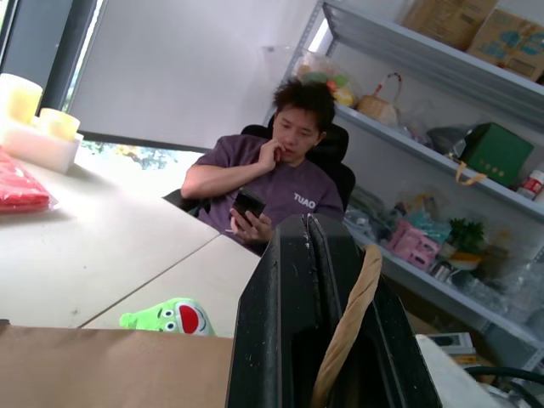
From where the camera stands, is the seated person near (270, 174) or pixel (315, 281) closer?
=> The nearer one is pixel (315, 281).
